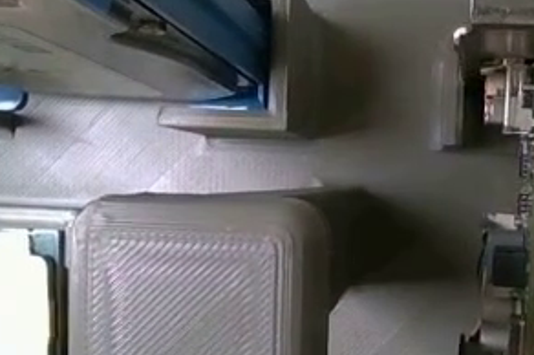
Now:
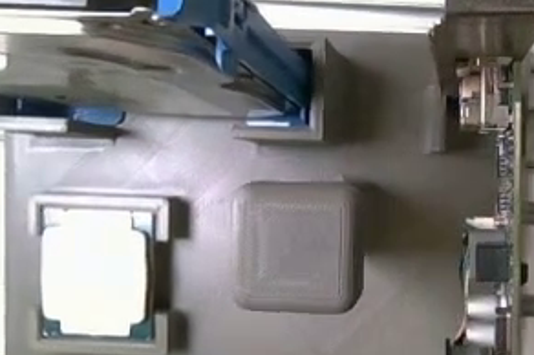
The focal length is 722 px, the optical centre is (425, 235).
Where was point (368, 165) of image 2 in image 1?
[356, 165]
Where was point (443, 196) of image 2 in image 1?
[459, 206]
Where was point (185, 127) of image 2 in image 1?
[109, 113]
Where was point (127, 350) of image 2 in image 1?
out of view
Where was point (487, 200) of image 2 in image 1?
[515, 211]
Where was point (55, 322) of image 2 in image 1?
out of view
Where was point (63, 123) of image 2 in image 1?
out of view
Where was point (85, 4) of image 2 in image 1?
out of view
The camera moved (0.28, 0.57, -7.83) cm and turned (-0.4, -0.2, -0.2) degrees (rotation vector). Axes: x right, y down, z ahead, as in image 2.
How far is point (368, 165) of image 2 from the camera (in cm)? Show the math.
Match in image 1: (356, 165)
Lens distortion: small
Without the rotation = (356, 165) rotated by (0.4, 0.2, 0.2) degrees = (359, 160)
Parallax in x = 359 − 368 = -9 px, too small to triangulate
Depth by eye ≈ 29.8 cm
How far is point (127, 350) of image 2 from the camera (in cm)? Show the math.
Match in image 1: out of view, so can't triangulate
Depth by eye ≈ 29.3 cm
